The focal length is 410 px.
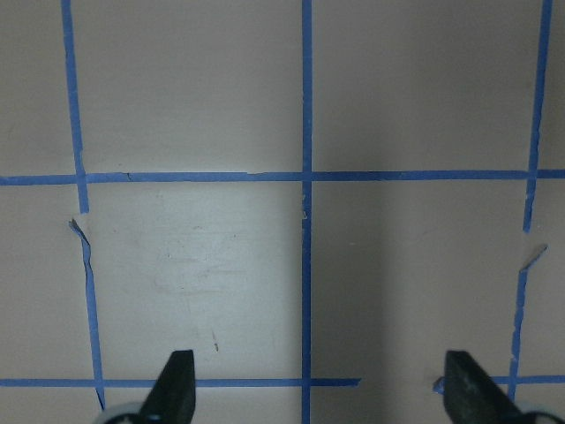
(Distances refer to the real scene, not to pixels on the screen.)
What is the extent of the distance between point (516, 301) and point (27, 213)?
55.3 cm

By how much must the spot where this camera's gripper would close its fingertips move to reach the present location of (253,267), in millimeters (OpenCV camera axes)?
(-48, 4, 295)

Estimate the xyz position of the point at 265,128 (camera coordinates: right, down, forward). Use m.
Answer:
(-0.022, -0.087, 0.430)

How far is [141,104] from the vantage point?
0.42m

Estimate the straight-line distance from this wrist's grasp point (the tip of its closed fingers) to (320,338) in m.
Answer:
0.32

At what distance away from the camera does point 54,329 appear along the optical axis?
46.7cm

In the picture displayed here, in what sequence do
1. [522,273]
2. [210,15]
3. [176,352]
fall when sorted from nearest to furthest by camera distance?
[176,352] < [210,15] < [522,273]

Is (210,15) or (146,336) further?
(146,336)

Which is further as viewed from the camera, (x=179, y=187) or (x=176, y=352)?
(x=179, y=187)

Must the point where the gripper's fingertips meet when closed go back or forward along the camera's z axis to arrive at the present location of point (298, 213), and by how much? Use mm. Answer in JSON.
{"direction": "forward", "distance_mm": 285}

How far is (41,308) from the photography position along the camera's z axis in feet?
1.52

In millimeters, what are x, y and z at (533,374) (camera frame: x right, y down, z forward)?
(291, 193, 479)

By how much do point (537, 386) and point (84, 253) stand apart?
1.791 feet

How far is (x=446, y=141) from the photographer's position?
1.420 ft

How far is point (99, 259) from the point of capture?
0.45 meters

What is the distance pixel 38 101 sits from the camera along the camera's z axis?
0.42m

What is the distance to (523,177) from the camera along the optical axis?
1.443ft

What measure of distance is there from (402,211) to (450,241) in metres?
0.07

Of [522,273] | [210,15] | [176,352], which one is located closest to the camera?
[176,352]

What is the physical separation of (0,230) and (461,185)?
1.659ft

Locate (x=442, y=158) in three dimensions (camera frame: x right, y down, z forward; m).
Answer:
(0.167, -0.056, 0.436)

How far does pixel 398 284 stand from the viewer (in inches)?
18.08

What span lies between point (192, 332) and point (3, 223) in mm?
239

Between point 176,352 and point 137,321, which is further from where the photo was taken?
point 137,321

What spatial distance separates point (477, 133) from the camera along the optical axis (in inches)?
16.99

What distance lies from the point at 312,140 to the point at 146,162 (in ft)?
0.58

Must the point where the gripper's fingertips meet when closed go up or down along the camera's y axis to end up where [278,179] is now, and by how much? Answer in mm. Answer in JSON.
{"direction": "up", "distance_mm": 92}
